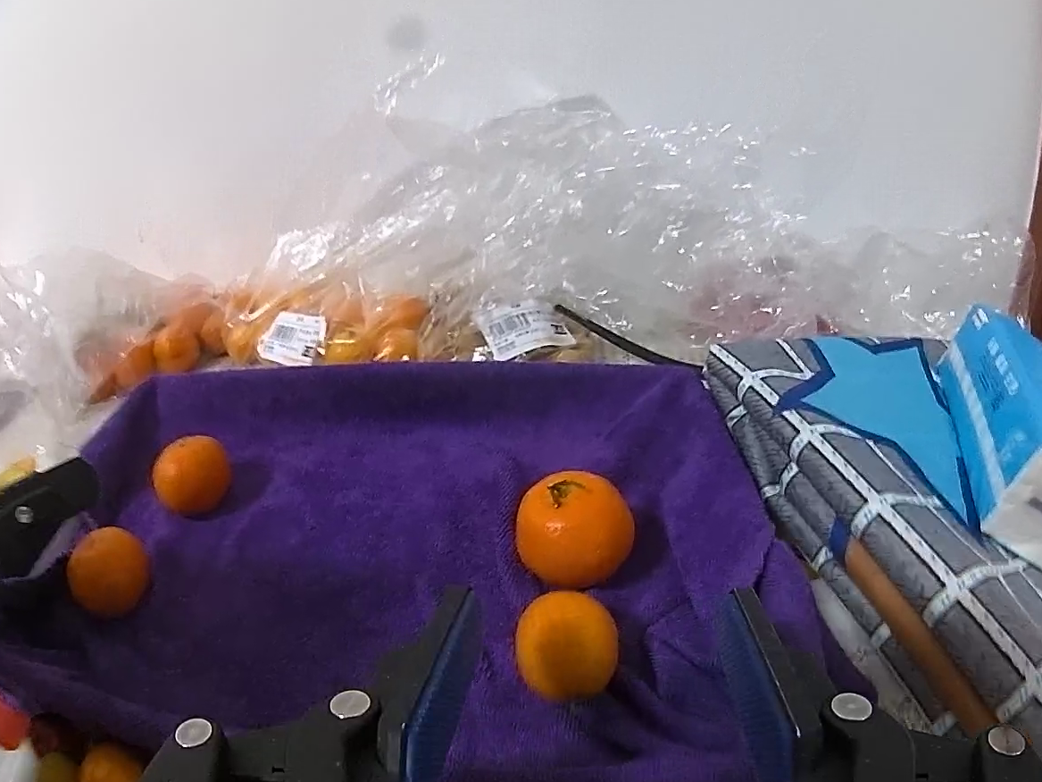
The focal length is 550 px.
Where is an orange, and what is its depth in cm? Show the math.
Position in the image: (572, 518)
Endpoints: (515, 529), (634, 529)
Size in the image = 634 - 515 = 119 px
True size ≈ 4.1 cm
Depth = focal length × true size / size in the image = 550 × 4.1 / 119 = 18.9 cm
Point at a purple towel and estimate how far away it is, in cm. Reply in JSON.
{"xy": [379, 485], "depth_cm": 24.0}
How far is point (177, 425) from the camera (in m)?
0.25
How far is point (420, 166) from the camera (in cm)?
35.0
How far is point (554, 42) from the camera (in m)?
0.32
